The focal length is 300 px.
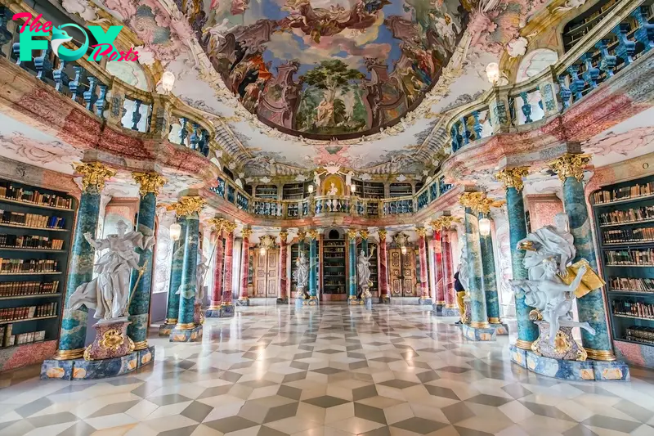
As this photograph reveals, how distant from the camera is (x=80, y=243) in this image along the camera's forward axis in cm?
576

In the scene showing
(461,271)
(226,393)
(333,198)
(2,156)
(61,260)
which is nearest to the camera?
(226,393)

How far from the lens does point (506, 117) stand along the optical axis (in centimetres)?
657

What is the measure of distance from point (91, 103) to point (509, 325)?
12890mm

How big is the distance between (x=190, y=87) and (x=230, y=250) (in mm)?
7280

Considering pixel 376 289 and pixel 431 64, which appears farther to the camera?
pixel 376 289

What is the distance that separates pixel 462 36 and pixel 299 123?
8.23 m

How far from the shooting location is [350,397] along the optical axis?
4.28m

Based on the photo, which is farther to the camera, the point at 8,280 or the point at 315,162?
the point at 315,162

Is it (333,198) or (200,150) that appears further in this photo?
(333,198)

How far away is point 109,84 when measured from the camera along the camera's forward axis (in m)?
6.17

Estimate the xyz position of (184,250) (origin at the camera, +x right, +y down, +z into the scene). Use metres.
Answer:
(-4.37, 1.00, 9.34)

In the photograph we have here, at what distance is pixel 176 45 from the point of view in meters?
8.09

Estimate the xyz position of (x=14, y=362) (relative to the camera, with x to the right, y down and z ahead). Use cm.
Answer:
(-667, 309, 651)

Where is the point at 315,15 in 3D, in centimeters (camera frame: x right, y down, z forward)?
(-37, -686, 1036)

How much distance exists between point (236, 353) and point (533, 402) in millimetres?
5457

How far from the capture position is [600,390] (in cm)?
460

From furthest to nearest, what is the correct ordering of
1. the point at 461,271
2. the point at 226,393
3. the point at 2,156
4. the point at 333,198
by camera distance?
1. the point at 333,198
2. the point at 461,271
3. the point at 2,156
4. the point at 226,393

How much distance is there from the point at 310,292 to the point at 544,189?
38.7ft

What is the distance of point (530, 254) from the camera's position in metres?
5.75

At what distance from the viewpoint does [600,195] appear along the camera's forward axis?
7340 mm

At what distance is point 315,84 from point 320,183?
17.7 feet

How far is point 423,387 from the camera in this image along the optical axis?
15.3 ft
